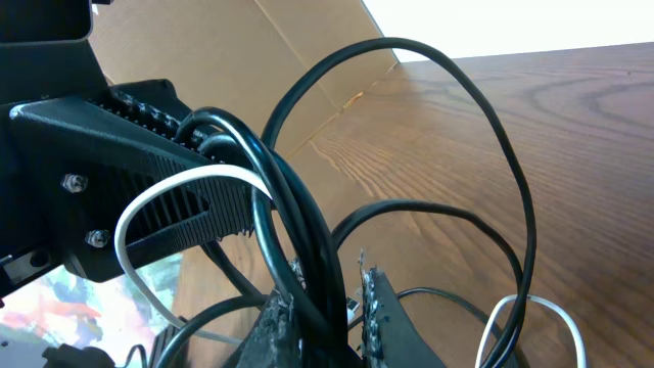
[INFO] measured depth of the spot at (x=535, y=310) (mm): 251
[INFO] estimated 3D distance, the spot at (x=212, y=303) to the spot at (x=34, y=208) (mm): 526
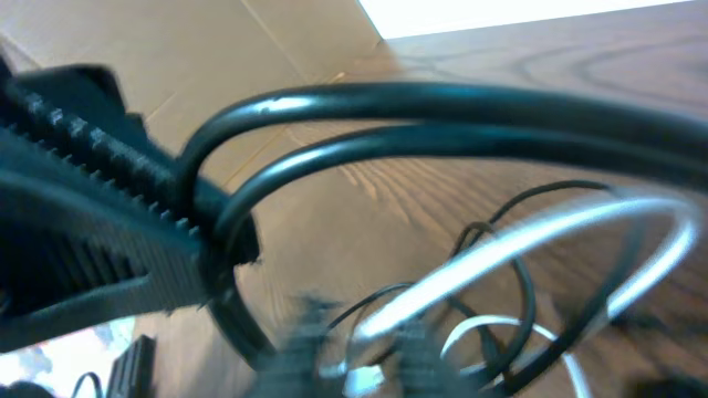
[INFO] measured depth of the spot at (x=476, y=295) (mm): 275
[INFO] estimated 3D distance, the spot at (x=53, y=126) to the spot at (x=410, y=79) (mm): 597
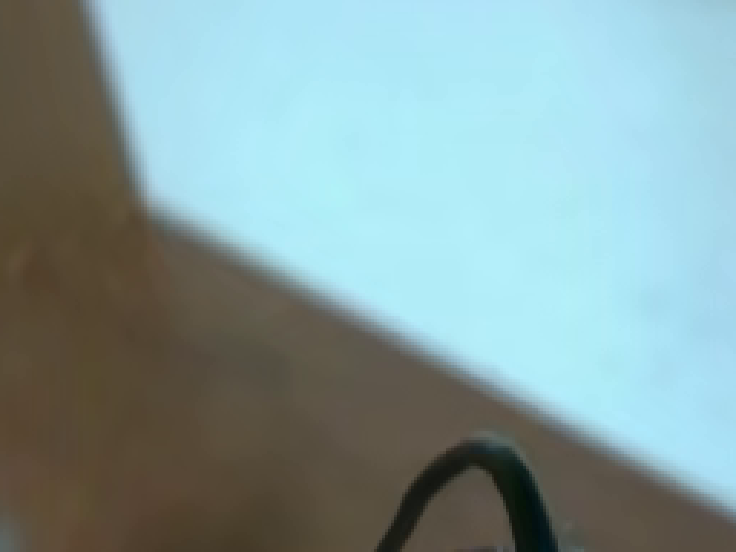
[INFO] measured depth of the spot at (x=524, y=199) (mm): 636
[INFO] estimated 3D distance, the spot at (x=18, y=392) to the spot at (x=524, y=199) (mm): 446
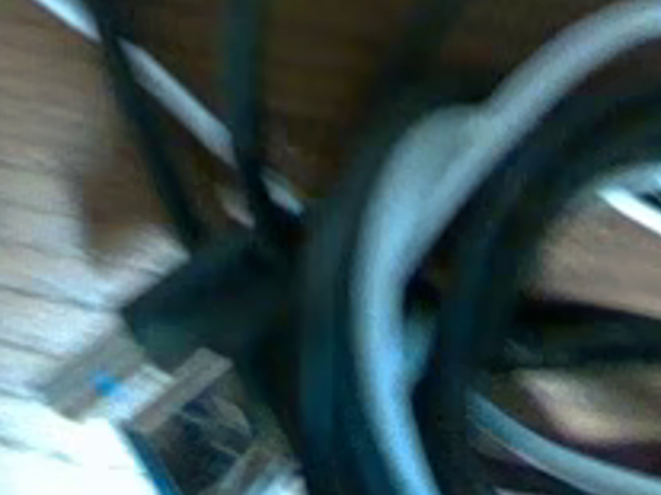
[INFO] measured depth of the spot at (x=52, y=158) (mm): 136
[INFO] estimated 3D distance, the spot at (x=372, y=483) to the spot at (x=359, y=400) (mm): 10
